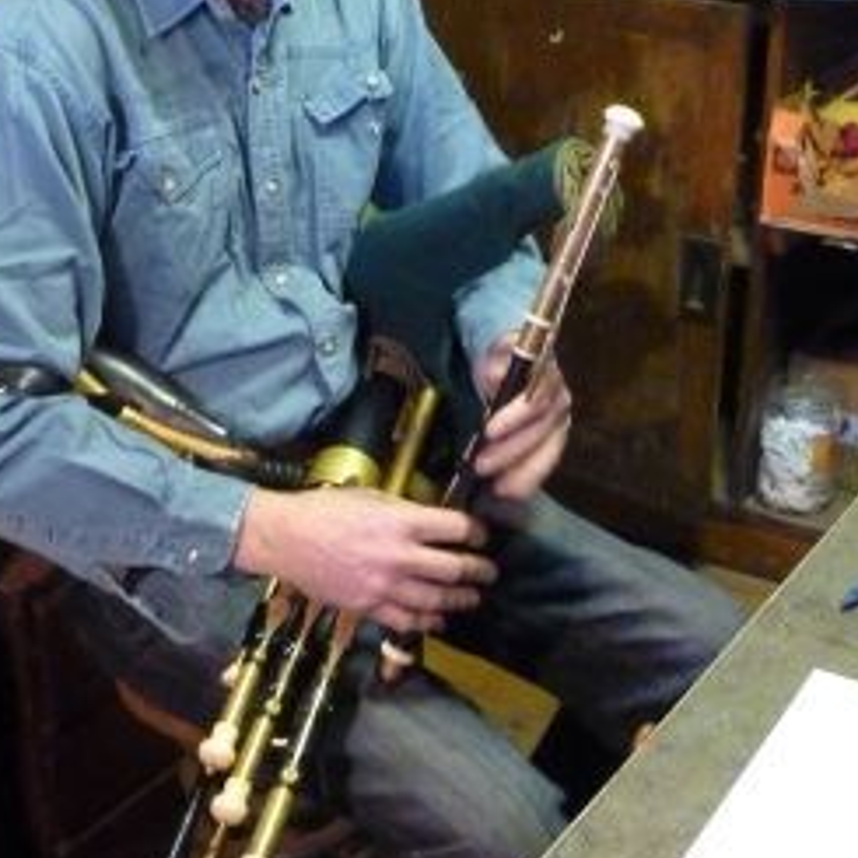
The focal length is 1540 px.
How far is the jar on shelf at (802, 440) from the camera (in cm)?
227.7
